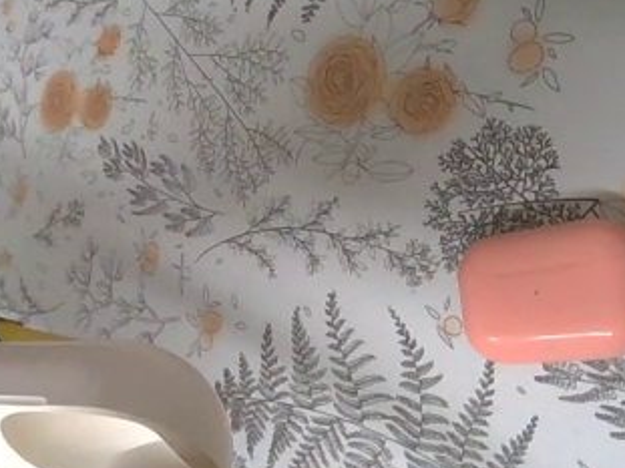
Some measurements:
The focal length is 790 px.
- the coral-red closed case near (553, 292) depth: 26.5 cm
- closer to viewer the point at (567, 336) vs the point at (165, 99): The point at (567, 336)
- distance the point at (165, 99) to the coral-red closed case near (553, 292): 23.6 cm
